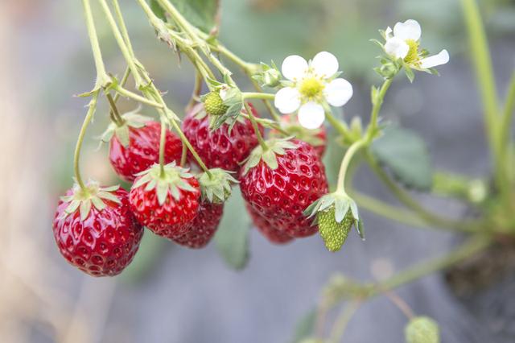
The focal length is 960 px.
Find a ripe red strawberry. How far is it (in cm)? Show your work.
Location: (284, 184)
Edge pixels: (276, 139), (294, 237)
Apparent size = √((294 - 276)² + (237 - 139)²) = 100 px
Actual size ≈ 3.4 cm
Distance from the camera = focal length × actual size / apparent size = 960 × 3.4 / 100 = 32.6 cm
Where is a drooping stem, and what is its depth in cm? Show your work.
Location: (417, 205)
Edge pixels: (364, 154), (475, 231)
Apparent size = √((475 - 364)² + (231 - 154)²) = 135 px
Actual size ≈ 6.1 cm
Distance from the camera = focal length × actual size / apparent size = 960 × 6.1 / 135 = 43.4 cm
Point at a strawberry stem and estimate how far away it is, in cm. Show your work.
Location: (81, 139)
Edge pixels: (80, 188), (96, 90)
Apparent size = √((96 - 80)² + (188 - 90)²) = 99 px
Actual size ≈ 3.2 cm
Distance from the camera = focal length × actual size / apparent size = 960 × 3.2 / 99 = 31.0 cm
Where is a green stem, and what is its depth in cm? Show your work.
Location: (431, 265)
Edge pixels: (368, 294), (489, 241)
Apparent size = √((489 - 368)² + (294 - 241)²) = 132 px
Actual size ≈ 6.3 cm
Distance from the camera = focal length × actual size / apparent size = 960 × 6.3 / 132 = 45.8 cm
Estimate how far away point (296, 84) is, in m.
0.316
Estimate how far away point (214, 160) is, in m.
0.333
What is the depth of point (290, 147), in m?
0.328
